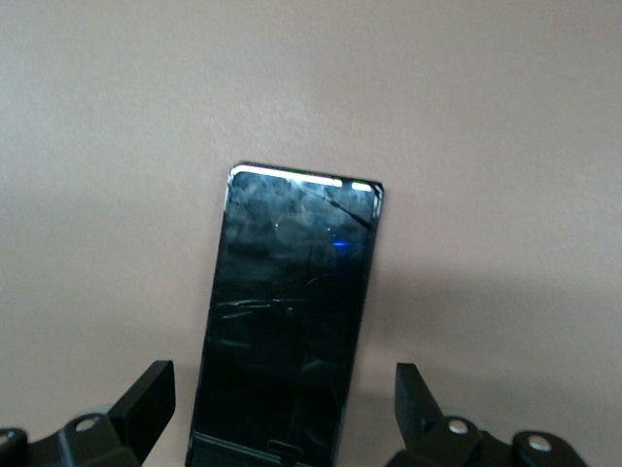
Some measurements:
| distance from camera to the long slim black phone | 18.2 centimetres |
